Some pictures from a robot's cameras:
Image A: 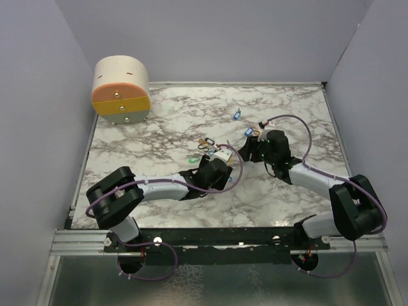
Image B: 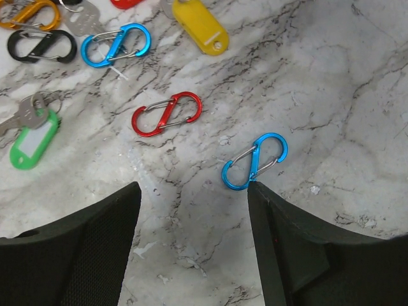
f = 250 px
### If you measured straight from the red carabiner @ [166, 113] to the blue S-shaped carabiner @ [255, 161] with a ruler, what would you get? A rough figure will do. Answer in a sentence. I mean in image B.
Measured point to point, the red carabiner @ [166, 113] and the blue S-shaped carabiner @ [255, 161] are 3 inches apart.

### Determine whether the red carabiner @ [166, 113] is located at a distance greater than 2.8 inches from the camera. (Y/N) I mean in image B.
Y.

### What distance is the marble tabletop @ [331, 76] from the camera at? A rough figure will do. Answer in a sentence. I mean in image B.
Seen from the camera, the marble tabletop @ [331, 76] lies at a depth of 7 inches.

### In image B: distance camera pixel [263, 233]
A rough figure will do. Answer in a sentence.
The camera's distance to pixel [263, 233] comes out to 4 inches.

